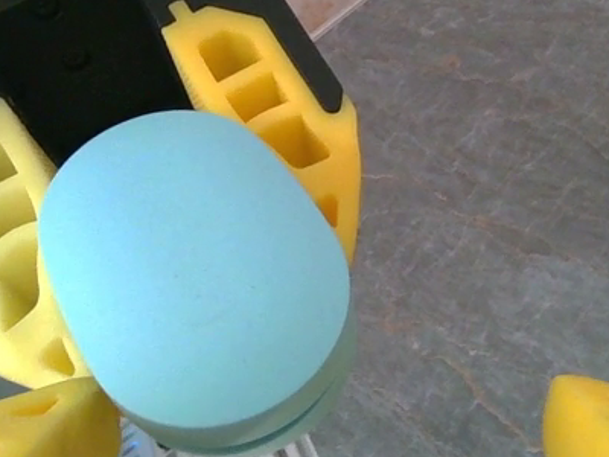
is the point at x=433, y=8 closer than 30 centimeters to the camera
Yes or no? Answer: No.
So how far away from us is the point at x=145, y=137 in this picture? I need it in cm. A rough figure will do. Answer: 10 centimeters.
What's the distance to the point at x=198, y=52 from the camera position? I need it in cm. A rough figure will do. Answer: 12 centimeters.
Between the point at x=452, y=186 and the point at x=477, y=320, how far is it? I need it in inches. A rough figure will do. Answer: 4 inches.
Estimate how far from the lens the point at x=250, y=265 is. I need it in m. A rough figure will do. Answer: 0.09 meters.
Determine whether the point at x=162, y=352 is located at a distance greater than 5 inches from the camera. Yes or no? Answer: No.
